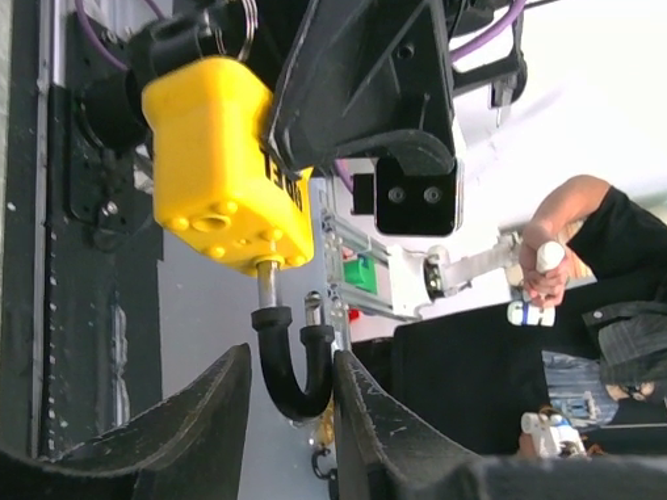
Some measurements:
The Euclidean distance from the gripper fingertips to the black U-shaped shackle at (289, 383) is 2.0 cm.
